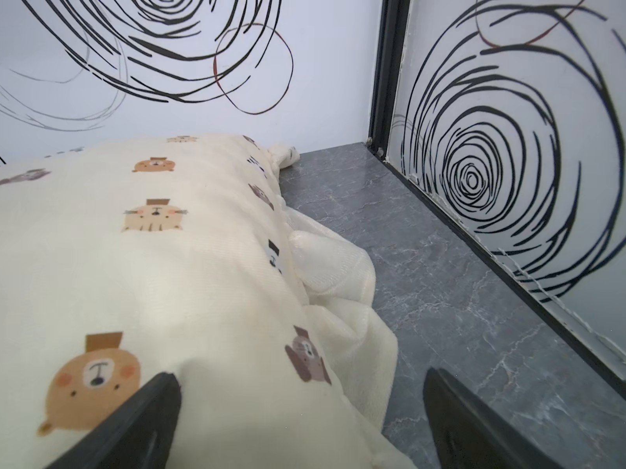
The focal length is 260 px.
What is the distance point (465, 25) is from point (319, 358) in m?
0.367

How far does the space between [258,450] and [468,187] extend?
1.182 feet

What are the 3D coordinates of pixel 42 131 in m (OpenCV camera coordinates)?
(-0.397, -0.141, 0.369)

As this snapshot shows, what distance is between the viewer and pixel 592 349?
24.8cm

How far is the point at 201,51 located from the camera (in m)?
0.369

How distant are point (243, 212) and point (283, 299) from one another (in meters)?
0.068

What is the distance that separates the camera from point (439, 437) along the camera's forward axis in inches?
3.61

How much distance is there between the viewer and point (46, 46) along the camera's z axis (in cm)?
32.2

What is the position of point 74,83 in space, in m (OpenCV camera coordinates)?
(-0.330, -0.195, 0.350)

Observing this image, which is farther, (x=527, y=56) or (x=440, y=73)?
(x=440, y=73)

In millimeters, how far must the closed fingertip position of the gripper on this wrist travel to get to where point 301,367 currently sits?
23

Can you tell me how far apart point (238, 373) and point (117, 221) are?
0.102 metres

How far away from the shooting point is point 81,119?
373 mm

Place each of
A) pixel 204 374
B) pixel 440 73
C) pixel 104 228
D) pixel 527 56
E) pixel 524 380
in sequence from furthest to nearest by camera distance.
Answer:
pixel 440 73 > pixel 527 56 > pixel 524 380 > pixel 104 228 > pixel 204 374

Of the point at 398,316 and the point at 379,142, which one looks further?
the point at 379,142

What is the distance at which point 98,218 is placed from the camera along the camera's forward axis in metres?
0.138

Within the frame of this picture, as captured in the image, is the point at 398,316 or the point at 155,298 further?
the point at 398,316

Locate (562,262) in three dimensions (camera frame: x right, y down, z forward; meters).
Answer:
(0.237, 0.024, 0.259)

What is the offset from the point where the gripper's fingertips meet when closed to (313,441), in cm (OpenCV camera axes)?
(0.3, 2.2, 0.4)

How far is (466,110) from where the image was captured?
1.066 feet

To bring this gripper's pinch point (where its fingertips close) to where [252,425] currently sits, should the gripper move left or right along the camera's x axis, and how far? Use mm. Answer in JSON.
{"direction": "left", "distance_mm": 19}

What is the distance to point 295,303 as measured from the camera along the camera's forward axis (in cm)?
15.0

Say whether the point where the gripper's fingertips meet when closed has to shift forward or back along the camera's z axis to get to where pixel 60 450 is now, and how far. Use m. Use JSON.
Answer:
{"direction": "back", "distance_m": 0.021}

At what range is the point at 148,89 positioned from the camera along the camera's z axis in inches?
14.81

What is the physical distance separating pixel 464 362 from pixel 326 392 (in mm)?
136

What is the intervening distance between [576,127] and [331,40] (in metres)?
0.329

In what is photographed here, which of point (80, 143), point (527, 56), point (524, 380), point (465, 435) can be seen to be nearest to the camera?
point (465, 435)
